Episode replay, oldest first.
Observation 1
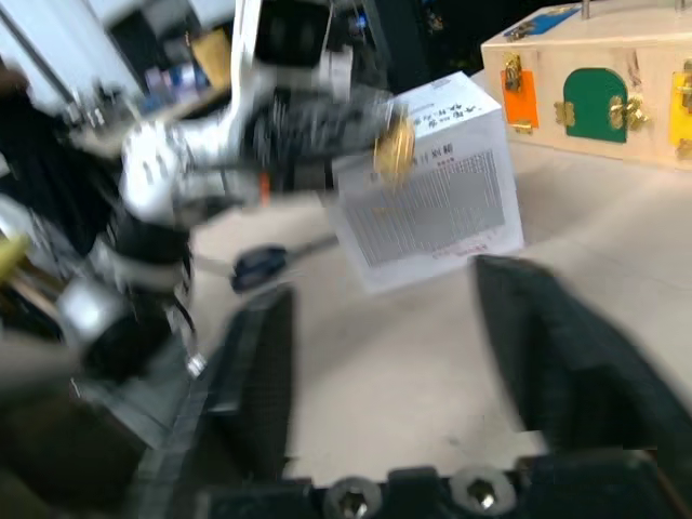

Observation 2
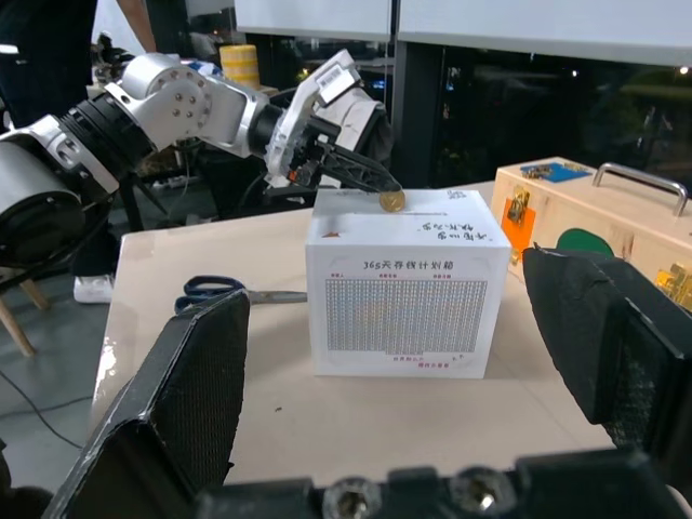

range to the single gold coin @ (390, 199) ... 391 mm
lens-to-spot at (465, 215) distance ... 380 mm
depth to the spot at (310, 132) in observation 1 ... 204 mm
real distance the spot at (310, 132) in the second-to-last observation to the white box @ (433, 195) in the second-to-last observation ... 184 mm
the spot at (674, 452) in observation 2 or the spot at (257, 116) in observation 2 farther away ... the spot at (257, 116) in observation 2
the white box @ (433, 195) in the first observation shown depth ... 363 mm
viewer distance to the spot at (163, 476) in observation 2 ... 62 mm
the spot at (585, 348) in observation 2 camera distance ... 75 mm
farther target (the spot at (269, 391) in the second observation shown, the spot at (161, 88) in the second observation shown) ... the spot at (269, 391) in the second observation shown
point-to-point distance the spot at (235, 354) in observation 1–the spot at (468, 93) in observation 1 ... 362 mm
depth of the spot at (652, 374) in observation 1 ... 65 mm
